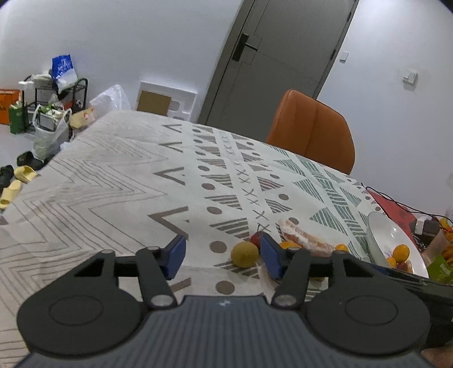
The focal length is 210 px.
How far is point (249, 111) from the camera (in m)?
1.564
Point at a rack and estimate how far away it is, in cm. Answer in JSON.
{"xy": [85, 85], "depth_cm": 120.4}
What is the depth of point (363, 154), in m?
1.032
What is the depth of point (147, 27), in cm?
107.4
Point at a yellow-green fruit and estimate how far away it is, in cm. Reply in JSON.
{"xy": [244, 254], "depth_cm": 18.4}
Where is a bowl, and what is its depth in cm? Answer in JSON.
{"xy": [382, 230], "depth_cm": 33.3}
